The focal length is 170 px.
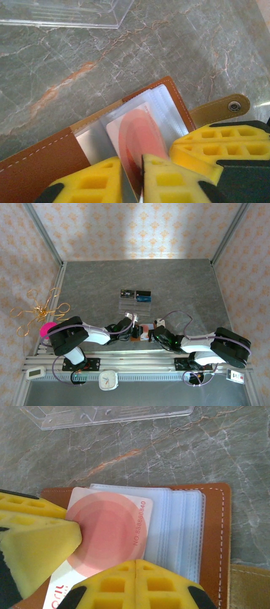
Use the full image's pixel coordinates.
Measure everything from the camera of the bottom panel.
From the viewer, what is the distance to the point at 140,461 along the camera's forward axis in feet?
0.412

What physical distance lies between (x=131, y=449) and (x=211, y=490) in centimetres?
7.2

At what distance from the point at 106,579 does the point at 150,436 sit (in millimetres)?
105

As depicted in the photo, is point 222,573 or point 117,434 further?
point 117,434

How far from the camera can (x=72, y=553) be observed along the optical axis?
10.9 cm

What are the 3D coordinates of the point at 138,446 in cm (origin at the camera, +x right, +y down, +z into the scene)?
(0.1, -4.7, 13.1)

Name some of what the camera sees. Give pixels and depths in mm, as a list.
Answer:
- card (109, 524): 106 mm

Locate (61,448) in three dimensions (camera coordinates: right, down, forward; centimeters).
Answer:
(-8.4, -6.4, 18.3)

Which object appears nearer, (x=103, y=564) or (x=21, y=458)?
(x=103, y=564)

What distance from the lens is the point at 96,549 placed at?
4.15 inches

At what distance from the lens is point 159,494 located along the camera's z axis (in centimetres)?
10.1

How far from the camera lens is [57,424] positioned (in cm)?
20.2

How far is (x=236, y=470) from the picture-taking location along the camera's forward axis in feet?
0.301

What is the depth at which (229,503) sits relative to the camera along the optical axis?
0.085m

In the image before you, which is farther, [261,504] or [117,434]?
[117,434]

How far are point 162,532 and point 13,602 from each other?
0.261 feet

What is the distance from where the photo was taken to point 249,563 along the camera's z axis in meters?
0.078

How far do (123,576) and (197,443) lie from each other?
93 millimetres
